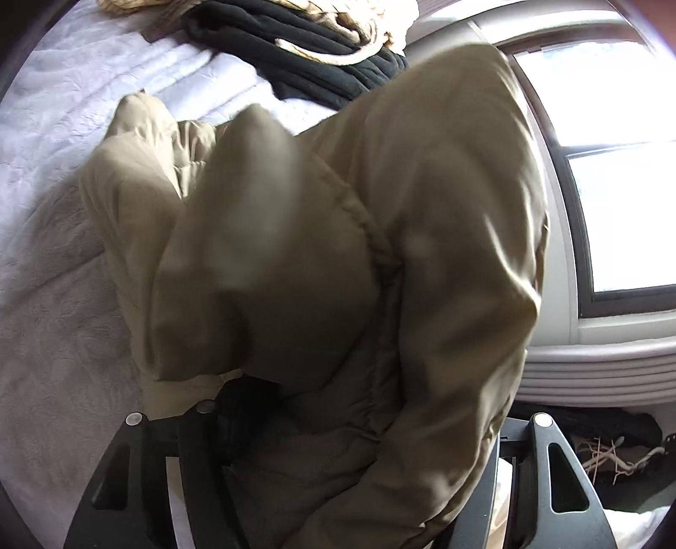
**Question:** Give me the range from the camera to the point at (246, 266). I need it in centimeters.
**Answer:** 5.5 cm

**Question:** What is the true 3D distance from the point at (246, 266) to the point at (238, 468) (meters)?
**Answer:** 0.074 m

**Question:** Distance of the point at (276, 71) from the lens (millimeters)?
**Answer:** 277 mm

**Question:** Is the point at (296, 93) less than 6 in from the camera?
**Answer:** No

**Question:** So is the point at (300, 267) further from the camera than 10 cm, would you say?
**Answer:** No

